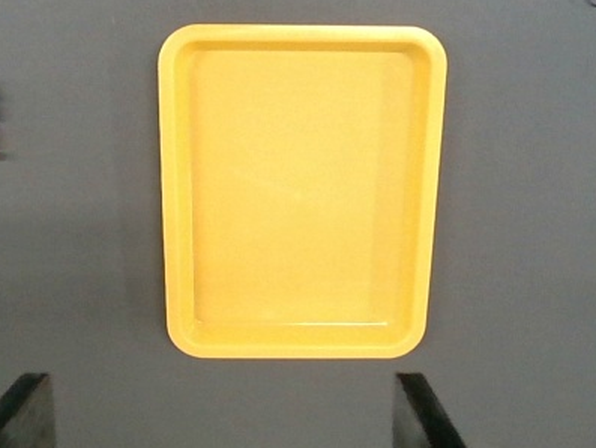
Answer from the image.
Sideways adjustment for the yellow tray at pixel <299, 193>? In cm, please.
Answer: right by 6.4 centimetres
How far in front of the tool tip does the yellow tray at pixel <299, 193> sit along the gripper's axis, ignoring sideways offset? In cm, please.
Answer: 42.6 centimetres
